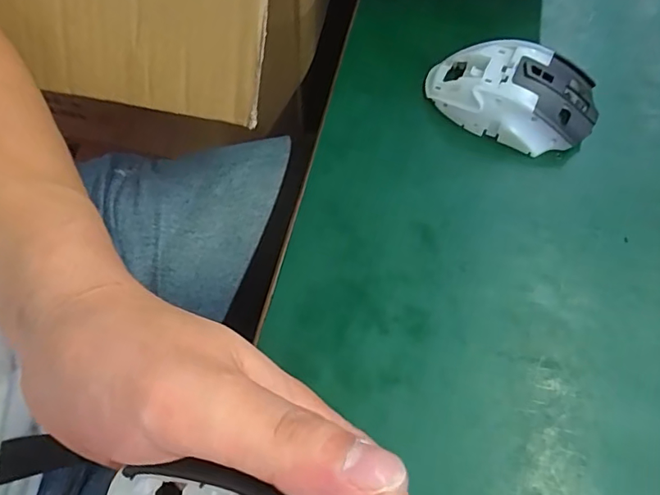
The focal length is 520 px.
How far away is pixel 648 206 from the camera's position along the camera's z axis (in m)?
0.332

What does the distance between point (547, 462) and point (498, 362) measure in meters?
0.056

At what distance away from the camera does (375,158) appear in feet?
1.185

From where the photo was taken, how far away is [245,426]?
0.464ft

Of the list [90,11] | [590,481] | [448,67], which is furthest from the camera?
[448,67]

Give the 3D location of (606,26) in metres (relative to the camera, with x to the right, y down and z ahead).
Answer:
(0.213, -0.171, 0.393)

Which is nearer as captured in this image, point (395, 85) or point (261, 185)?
point (395, 85)

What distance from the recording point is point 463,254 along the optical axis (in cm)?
32.5

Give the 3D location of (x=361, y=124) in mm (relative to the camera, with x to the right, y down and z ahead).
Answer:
(23, -90, 376)

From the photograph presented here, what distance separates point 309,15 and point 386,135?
171 millimetres

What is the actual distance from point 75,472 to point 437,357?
254mm

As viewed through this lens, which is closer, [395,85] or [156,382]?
[156,382]

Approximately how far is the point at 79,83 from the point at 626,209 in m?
0.372

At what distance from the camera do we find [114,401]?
14.7cm

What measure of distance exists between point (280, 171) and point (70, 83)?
0.546 ft

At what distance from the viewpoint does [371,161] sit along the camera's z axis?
0.359 meters

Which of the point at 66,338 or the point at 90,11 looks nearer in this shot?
the point at 66,338

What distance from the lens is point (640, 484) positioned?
265 mm

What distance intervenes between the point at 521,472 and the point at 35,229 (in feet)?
0.843

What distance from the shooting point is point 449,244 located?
0.328 meters

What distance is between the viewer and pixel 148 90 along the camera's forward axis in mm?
348

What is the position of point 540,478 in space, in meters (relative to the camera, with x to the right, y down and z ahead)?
(0.110, 0.121, 0.269)

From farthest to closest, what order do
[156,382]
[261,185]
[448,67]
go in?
1. [261,185]
2. [448,67]
3. [156,382]
